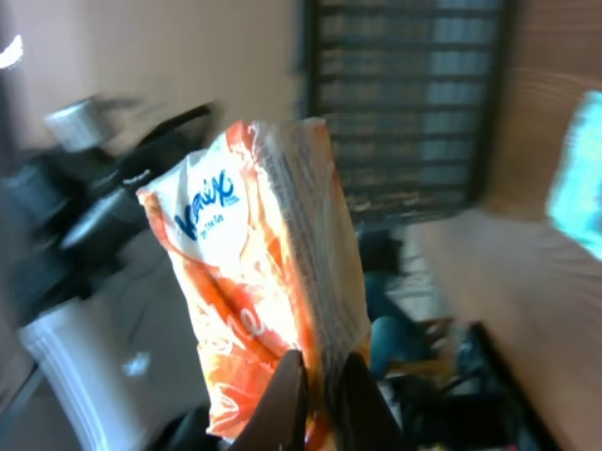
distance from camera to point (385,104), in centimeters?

50 centimeters

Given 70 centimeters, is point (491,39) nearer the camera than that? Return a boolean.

true

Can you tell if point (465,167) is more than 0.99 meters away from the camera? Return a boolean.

false

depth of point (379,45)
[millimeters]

466 millimeters

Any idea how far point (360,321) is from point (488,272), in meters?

0.51 meters

